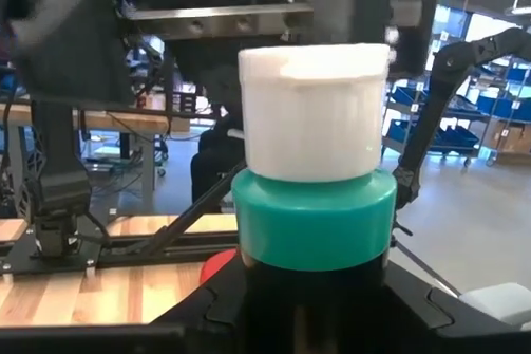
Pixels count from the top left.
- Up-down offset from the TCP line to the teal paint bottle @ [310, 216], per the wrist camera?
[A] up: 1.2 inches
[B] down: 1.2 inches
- [A]
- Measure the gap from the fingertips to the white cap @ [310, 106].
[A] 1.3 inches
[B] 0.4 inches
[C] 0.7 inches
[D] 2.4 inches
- [D]
